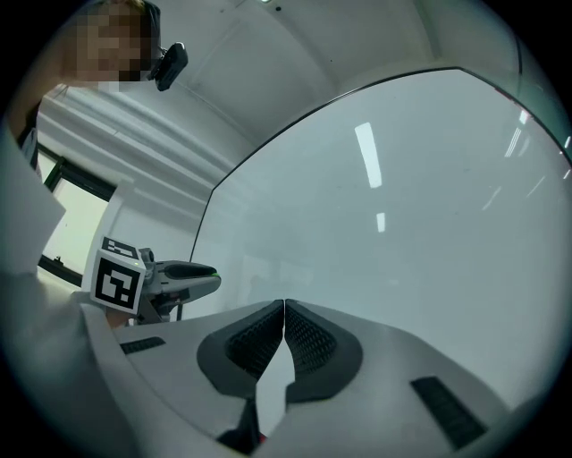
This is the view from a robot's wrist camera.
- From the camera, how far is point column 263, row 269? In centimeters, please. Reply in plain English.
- Point column 263, row 269 sits 23.3 cm from the camera.
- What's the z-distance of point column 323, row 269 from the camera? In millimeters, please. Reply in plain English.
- Looking through the camera, point column 323, row 269 is about 165 mm away.
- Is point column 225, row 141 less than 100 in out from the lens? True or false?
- True
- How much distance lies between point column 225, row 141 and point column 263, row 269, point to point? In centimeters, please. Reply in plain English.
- Point column 263, row 269 lies at a distance from point column 225, row 141 of about 192.6 cm.
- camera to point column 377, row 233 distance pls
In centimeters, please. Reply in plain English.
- From where the picture was taken, point column 377, row 233 is about 13.8 cm away.
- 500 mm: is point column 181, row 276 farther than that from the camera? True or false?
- False
